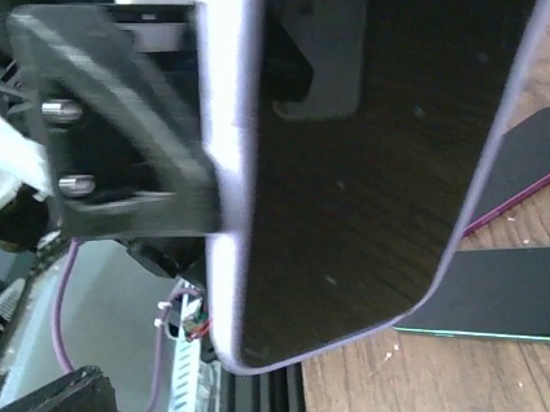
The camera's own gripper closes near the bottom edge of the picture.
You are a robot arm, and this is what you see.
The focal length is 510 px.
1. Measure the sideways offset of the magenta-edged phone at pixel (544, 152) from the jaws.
Right by 15.5 cm
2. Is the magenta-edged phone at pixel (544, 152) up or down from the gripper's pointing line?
Down
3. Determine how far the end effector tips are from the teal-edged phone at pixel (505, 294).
28.7 cm
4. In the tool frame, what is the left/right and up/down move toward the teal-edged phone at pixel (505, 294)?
Right by 10.8 cm, down by 13.1 cm
